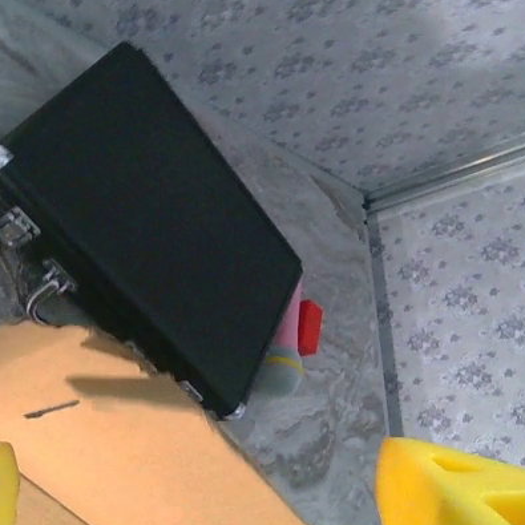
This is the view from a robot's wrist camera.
Q1. Before I do anything, I need to know how wide the black case seen at (110, 189) is.
A1. 28.9 cm.

Q2. The box seen at (141, 499) and the black case seen at (110, 189): which of them is farther from the lens?
A2. The black case.

